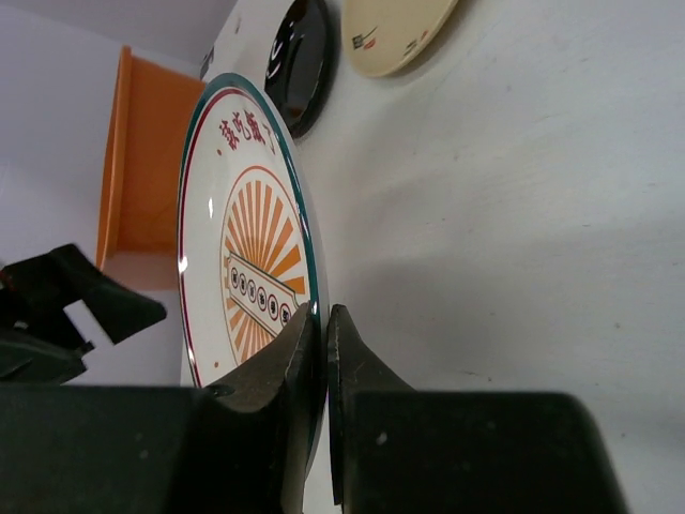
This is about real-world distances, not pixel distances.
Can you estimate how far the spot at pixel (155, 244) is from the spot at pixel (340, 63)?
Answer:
283 mm
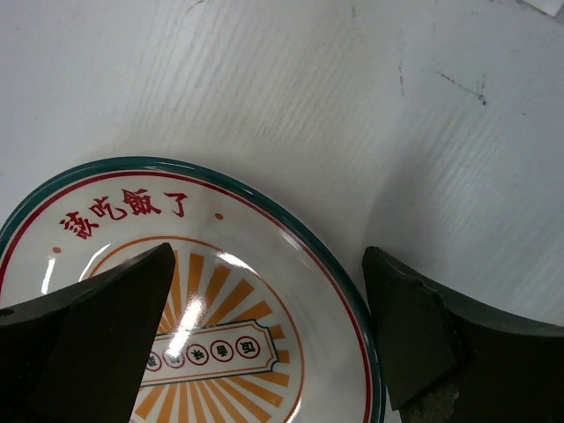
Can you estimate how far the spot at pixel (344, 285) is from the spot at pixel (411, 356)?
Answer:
49 mm
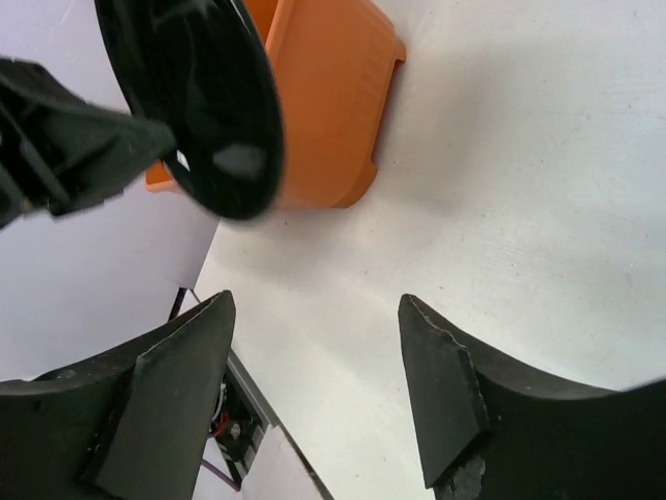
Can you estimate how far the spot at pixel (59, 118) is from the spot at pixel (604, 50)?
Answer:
372 mm
